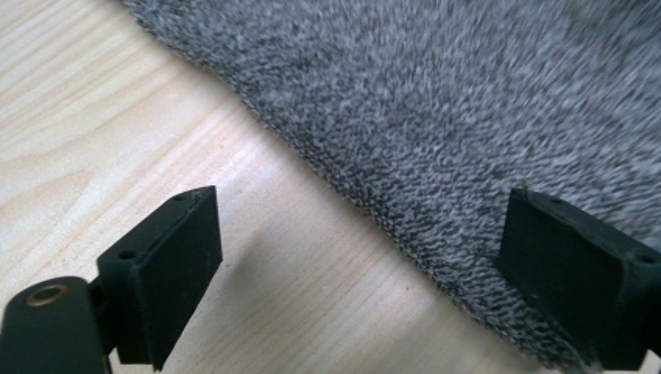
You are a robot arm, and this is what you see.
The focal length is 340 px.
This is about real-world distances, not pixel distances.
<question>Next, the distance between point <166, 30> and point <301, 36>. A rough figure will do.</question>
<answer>5 cm</answer>
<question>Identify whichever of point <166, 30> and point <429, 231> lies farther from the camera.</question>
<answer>Point <166, 30></answer>
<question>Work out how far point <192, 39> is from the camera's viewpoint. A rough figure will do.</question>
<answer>12 cm</answer>
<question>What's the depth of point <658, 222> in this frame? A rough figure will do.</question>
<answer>9 cm</answer>
